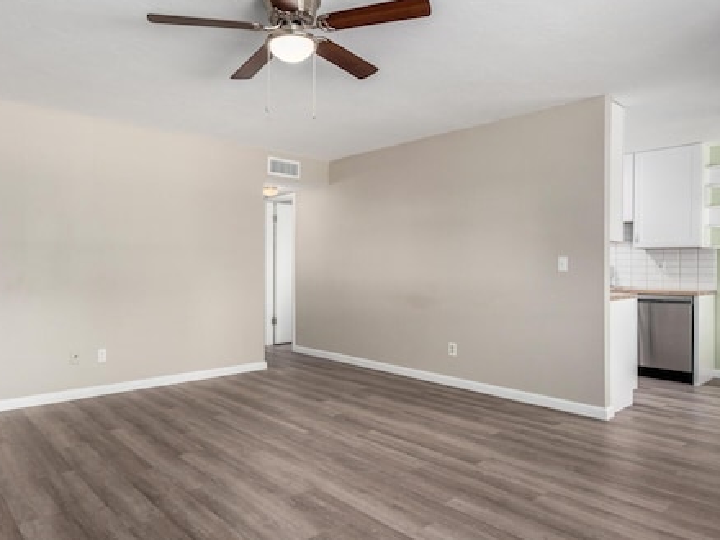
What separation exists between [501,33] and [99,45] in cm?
233

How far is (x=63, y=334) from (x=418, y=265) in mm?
3431

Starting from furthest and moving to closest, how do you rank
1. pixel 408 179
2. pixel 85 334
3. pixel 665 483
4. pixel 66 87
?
pixel 408 179 → pixel 85 334 → pixel 66 87 → pixel 665 483

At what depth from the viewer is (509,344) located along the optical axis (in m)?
4.60

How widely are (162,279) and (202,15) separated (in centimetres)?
283

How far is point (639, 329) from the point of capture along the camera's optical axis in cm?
578

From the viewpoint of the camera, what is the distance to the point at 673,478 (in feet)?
9.78

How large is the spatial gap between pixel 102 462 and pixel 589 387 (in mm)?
3571

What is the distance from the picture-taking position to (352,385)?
4937 millimetres

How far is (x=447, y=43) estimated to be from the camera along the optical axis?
9.55ft

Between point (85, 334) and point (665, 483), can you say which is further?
point (85, 334)

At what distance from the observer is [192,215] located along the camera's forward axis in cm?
489

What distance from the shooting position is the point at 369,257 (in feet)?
18.9

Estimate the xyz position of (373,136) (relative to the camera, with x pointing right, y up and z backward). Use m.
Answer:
(0.13, 1.37, -5.10)

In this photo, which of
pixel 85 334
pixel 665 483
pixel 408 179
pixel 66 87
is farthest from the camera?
pixel 408 179

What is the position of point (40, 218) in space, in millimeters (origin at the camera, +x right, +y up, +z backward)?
(-2685, 433, -3930)

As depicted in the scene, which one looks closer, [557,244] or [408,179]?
[557,244]

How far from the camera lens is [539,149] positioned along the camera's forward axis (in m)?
4.38

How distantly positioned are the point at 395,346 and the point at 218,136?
9.54 feet

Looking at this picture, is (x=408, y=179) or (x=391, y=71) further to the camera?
(x=408, y=179)

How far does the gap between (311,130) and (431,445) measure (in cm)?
303

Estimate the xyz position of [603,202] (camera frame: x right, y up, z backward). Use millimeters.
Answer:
(1855, 529, -4010)

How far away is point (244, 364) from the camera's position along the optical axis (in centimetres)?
534
